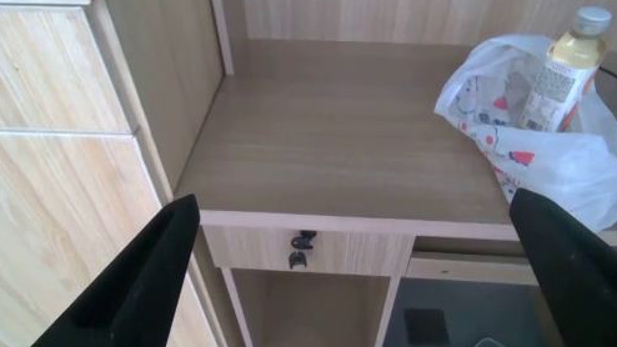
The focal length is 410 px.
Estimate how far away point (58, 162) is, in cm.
44.2
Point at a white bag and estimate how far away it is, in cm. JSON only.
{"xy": [573, 165], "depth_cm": 42.7}
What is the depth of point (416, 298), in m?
1.13
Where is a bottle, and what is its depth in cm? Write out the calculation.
Position in the image: (577, 51)
Edge pixels: (546, 61), (592, 81)
Size in pixels = √((592 - 546)² + (81 - 61)²) = 50 px
Physical size ≈ 6.2 cm
Distance = focal length · physical size / size in pixels = 410 · 6.2 / 50 = 50.8 cm
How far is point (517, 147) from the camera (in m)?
0.46
